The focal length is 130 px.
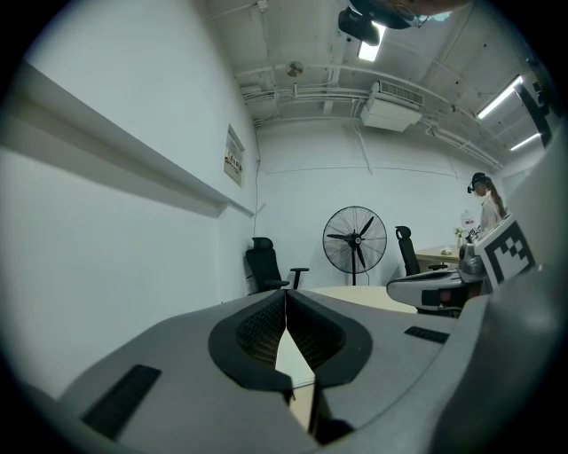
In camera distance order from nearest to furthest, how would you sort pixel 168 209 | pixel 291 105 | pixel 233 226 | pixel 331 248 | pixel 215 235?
pixel 168 209
pixel 215 235
pixel 233 226
pixel 331 248
pixel 291 105

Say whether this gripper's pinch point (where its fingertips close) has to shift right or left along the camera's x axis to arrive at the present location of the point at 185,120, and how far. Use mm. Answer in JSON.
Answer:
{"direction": "left", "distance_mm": 576}

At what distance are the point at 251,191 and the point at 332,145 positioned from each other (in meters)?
1.575

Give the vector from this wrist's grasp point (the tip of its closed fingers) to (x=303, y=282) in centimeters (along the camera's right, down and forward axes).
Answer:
(28.4, 79.2, 171.8)

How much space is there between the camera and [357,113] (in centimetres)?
193.1

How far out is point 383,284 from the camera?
171.1cm

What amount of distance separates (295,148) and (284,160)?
30.0 centimetres

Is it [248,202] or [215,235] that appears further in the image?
[248,202]

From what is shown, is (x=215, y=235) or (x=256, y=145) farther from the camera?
(x=256, y=145)

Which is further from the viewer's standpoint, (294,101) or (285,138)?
(285,138)

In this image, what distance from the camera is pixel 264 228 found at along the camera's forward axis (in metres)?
1.939

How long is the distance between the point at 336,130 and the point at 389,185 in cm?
133.5

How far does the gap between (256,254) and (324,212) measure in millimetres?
1132

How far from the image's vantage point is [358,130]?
6.483 ft

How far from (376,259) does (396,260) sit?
72.7cm

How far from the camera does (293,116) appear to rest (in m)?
2.018

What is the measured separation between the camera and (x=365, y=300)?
0.614m

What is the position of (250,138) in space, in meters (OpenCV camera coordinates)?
(-0.496, -1.286, 1.788)

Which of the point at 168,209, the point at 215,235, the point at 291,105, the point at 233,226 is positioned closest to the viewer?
the point at 168,209

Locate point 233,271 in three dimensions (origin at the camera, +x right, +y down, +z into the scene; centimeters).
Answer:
(-50.3, 48.4, 126.4)

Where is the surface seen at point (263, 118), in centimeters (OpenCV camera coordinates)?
(-35.4, -182.1, 194.0)

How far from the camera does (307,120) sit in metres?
2.052

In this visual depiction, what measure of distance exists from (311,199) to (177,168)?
1.700 m

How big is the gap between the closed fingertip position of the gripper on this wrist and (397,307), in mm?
724

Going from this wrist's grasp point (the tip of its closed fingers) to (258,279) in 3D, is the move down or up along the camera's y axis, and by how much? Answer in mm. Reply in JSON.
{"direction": "down", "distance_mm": 574}

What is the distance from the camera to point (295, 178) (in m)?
2.006

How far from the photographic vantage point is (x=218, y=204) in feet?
3.930
